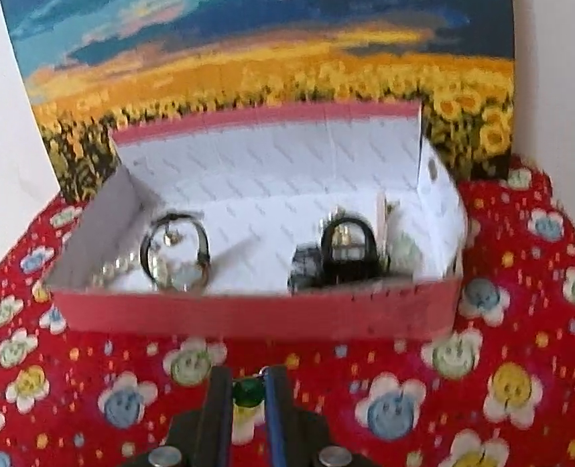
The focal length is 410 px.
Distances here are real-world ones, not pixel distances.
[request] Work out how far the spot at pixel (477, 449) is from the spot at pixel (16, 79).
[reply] I get 0.594m.
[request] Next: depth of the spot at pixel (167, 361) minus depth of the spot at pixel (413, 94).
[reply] I'd say -0.088m.
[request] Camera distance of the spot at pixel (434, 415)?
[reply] Looks like 0.199m.
